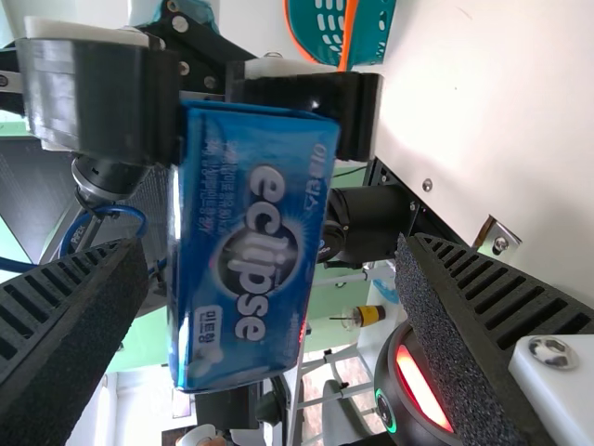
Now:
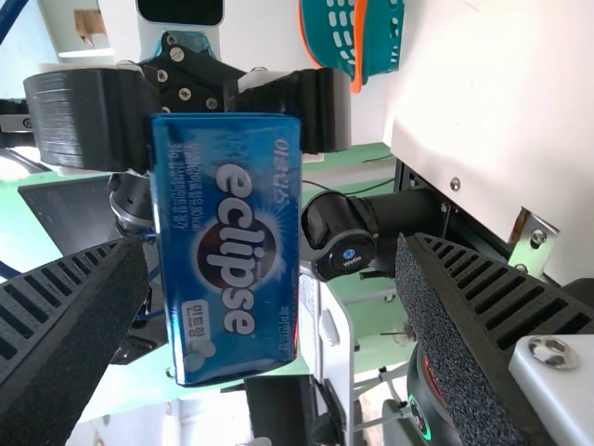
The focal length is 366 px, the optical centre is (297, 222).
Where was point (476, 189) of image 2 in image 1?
[447, 192]
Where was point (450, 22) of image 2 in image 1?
[441, 25]
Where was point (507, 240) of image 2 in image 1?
[471, 244]
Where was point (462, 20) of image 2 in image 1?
[454, 25]
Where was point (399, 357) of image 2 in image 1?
[344, 340]
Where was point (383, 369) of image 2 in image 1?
[328, 351]
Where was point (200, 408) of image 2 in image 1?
[142, 380]
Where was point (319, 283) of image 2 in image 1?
hidden
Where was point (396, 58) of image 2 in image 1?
[382, 51]
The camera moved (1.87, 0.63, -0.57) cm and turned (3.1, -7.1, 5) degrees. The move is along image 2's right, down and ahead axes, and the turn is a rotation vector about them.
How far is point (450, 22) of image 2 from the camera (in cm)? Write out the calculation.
Same point in image 1: (441, 25)
Lens distortion: small
With the camera's turn undone = (441, 25) rotated by (-3.1, 7.1, -5) degrees = (473, 26)
Parallax in x = 473 - 450 = 23 px
Pixels from centre = 473 - 297 = 176 px
Depth = (focal length · move right - pixels from centre · move ahead) / parallax = (366 · 1.87 - 176 · (-0.57)) / 23 = (684.42 - (-100.32)) / 23 = 784.74 / 23 = 34.1 cm
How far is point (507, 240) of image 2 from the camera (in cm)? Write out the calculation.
Same point in image 1: (471, 244)
Lens distortion: small
With the camera's turn undone = (471, 244) rotated by (-3.1, 7.1, -5) degrees = (533, 248)
Parallax in x = 533 - 507 = 26 px
Pixels from centre = 533 - 297 = 236 px
Depth = (focal length · move right - pixels from centre · move ahead) / parallax = (366 · 1.87 - 236 · (-0.57)) / 26 = (684.42 - (-134.52)) / 26 = 818.94 / 26 = 31.5 cm
